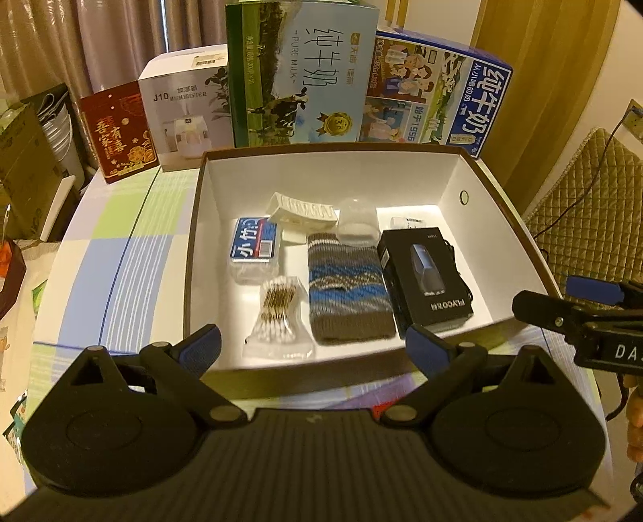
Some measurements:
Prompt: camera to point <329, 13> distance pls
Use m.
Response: Roughly 0.290 m from the viewpoint.

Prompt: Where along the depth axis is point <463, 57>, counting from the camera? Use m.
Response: Looks like 0.373 m.

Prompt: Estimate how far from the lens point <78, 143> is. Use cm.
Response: Around 108.5 cm.

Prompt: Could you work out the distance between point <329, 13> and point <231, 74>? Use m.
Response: 0.155 m or so.

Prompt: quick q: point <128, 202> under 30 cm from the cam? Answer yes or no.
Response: no

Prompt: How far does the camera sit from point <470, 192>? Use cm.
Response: It's roughly 35.9 cm from the lens.

